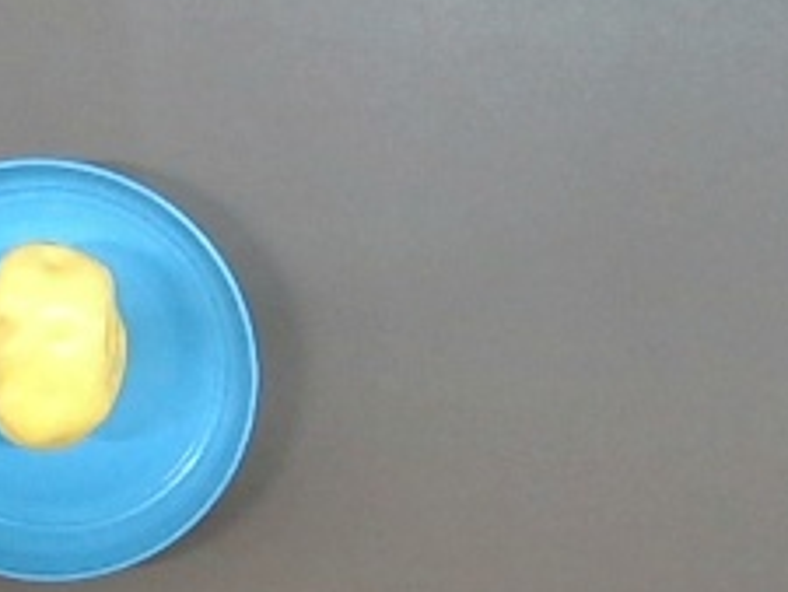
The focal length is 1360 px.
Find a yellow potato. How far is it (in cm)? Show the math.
Position in the image: (54, 338)
Endpoints: (52, 243), (52, 446)
Size in the image = 446 - 243 = 203 px
True size ~ 9.0 cm
Distance = focal length * true size / size in the image = 1360 * 9.0 / 203 = 60.3 cm
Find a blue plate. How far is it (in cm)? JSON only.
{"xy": [78, 513], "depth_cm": 64.7}
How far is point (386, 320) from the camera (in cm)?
64.5
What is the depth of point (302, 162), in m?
0.633
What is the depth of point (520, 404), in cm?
65.1
